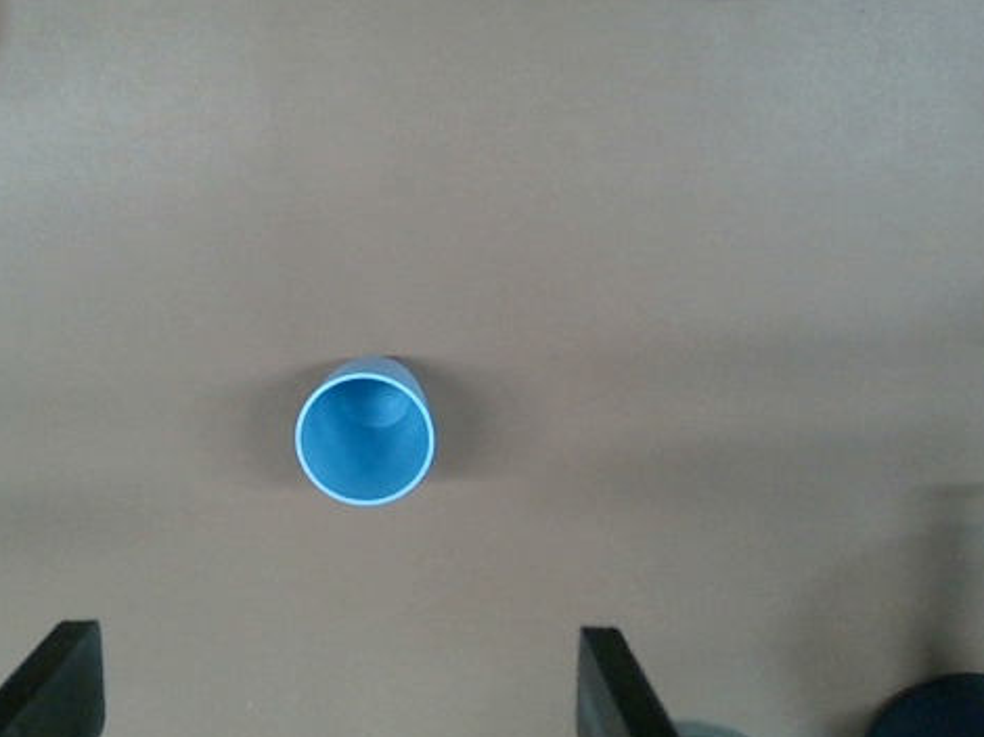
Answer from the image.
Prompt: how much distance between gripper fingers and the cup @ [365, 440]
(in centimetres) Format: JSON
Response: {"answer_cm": 38.0}

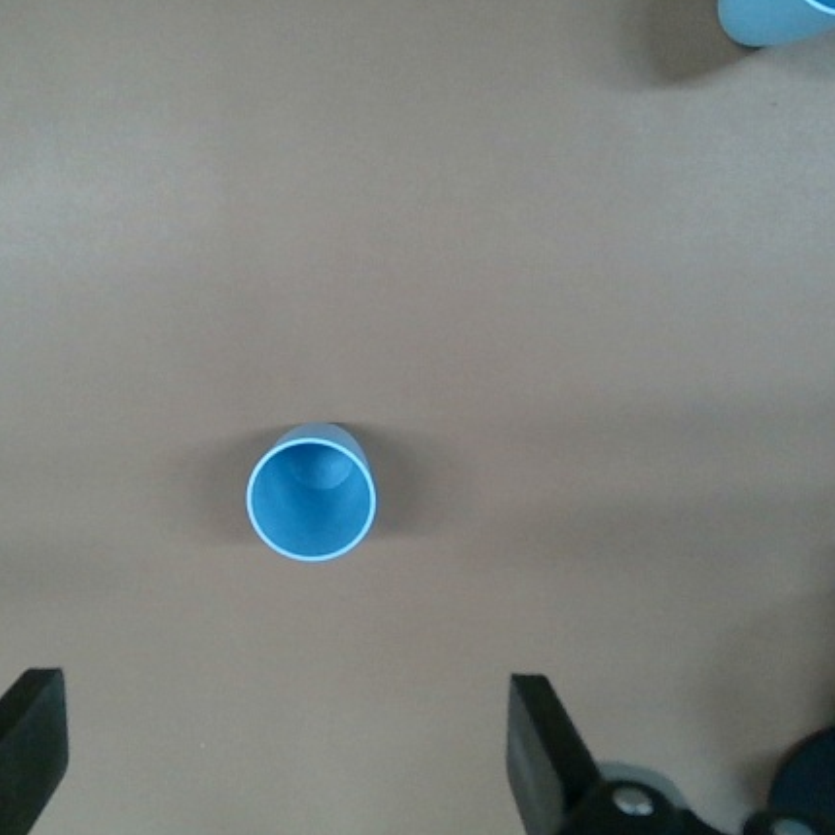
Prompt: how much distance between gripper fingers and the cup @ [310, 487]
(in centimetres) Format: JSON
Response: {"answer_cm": 39.4}

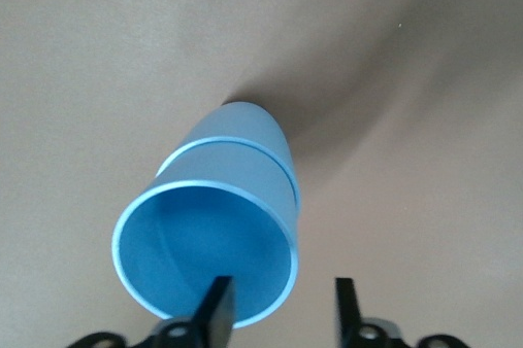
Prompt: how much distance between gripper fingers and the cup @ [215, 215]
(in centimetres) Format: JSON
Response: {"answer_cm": 9.8}

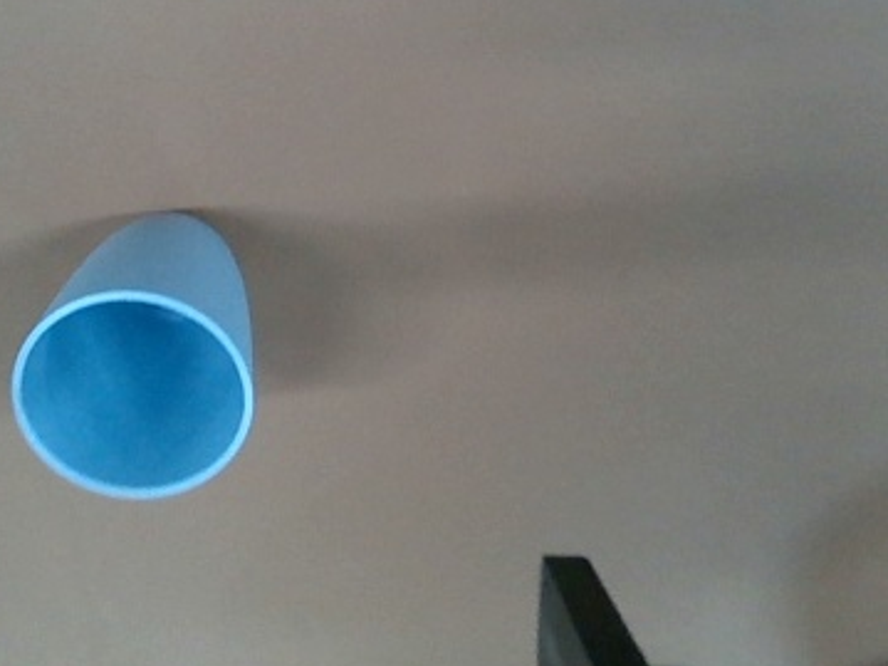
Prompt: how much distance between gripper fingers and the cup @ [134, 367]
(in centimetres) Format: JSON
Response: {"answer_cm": 22.9}

